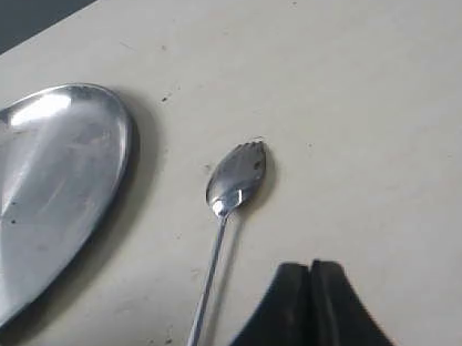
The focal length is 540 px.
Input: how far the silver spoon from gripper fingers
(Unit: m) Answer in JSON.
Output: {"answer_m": 0.229}
